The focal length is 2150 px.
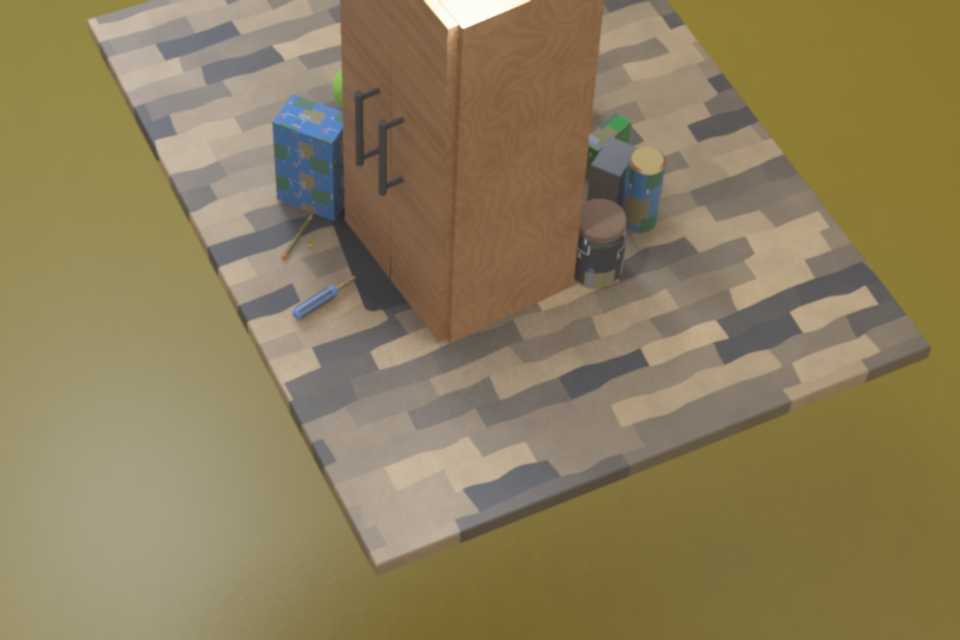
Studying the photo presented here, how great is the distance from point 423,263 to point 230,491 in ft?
3.624

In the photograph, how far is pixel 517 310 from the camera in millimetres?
3004

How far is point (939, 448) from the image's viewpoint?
396.7cm

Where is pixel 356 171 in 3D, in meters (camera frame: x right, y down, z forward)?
(-0.171, -0.205, 2.969)

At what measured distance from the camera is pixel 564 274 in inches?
118.33

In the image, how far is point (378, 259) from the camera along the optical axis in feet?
9.977

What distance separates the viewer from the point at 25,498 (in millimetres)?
3831

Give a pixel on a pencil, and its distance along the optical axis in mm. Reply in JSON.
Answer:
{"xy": [296, 238], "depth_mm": 3068}

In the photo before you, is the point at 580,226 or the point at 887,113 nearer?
the point at 580,226

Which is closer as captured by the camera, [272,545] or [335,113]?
[335,113]

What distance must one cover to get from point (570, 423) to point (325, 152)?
511mm

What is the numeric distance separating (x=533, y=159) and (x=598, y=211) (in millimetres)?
244

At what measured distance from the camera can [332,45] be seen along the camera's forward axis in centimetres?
331.9

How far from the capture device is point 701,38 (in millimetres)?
4607

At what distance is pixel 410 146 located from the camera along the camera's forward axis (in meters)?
2.752

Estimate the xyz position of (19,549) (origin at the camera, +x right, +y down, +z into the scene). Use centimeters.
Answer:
(-80.7, 40.2, 376.5)

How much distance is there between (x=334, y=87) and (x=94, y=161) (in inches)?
49.78

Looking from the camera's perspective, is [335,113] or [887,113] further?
[887,113]
